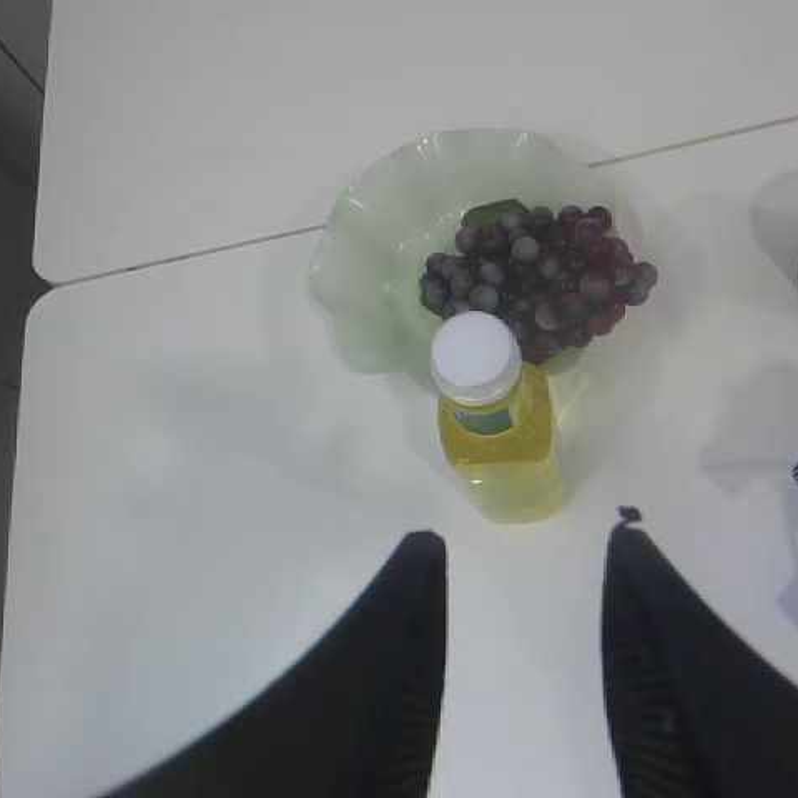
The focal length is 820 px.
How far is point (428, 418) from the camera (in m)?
0.580
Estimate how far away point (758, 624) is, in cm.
49.4
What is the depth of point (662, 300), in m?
0.594
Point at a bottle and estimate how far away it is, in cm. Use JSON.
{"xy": [496, 408], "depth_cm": 38.8}
